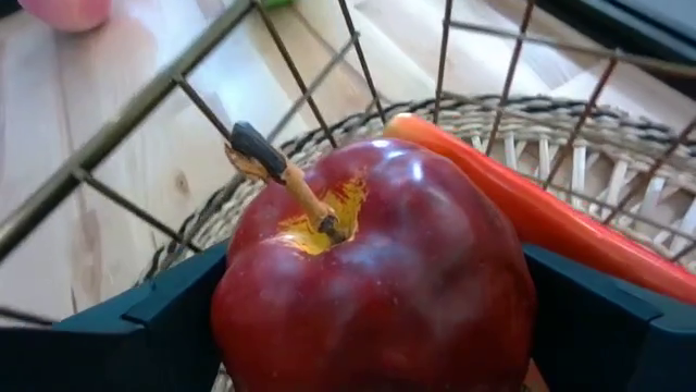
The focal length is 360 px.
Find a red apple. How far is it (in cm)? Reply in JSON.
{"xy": [370, 284], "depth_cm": 6.3}
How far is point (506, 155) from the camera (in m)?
0.195
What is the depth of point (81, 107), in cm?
30.3
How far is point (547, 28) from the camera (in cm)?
24.4
